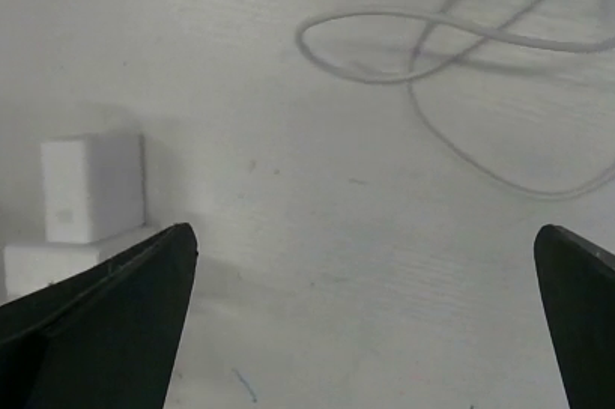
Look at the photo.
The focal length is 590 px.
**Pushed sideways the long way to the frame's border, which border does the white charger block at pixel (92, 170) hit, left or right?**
right

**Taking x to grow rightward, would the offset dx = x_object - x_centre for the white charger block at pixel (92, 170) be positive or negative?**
negative

